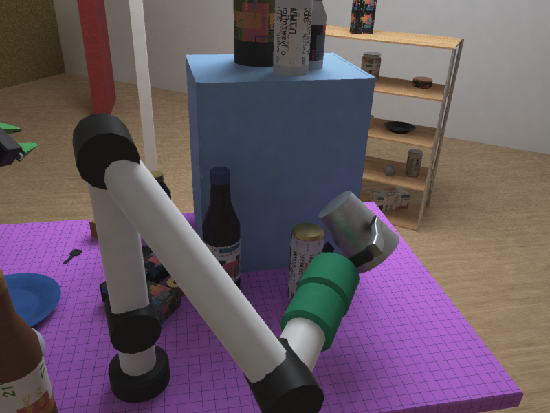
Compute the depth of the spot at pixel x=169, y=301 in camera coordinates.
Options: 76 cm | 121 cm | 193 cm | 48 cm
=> 76 cm
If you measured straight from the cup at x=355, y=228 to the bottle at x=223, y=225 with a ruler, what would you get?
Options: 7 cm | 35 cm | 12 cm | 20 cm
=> 20 cm
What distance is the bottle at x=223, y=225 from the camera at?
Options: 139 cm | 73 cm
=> 73 cm
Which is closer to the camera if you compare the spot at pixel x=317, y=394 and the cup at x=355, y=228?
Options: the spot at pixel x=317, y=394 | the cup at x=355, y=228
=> the spot at pixel x=317, y=394
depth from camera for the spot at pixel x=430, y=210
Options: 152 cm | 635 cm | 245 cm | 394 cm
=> 245 cm
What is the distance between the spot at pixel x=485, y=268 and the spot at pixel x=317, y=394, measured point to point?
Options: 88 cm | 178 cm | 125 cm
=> 178 cm
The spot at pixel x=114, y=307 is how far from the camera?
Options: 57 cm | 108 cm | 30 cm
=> 57 cm
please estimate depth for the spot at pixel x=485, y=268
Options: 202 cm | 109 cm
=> 202 cm
